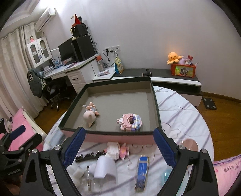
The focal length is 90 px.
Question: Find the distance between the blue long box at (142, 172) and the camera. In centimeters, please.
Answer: 14.4

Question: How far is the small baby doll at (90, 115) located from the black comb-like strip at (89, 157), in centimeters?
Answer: 12.0

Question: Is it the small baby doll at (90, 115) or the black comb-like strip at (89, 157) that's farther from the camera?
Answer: small baby doll

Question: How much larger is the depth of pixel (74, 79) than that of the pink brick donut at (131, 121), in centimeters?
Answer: 94.7

